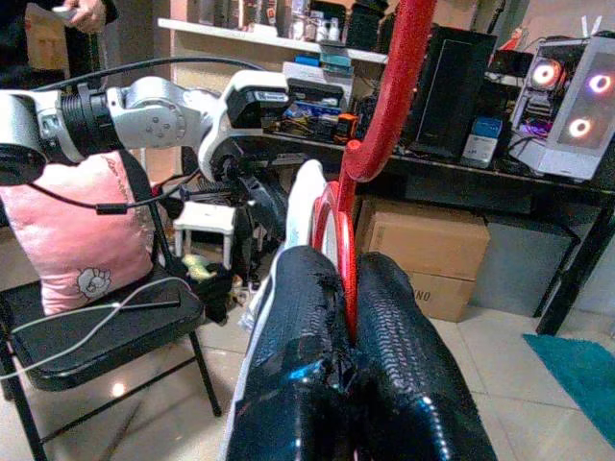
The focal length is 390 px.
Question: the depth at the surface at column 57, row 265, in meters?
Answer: 0.868 m, roughly.

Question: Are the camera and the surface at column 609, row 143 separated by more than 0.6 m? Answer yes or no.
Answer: Yes.

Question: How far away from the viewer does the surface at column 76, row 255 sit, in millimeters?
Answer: Somewhere near 878 mm.

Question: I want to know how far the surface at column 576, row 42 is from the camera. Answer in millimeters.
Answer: Roughly 1198 mm from the viewpoint.

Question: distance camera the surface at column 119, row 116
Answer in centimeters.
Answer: I'd estimate 34.1 cm.

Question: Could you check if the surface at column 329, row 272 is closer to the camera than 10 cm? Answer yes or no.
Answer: Yes.

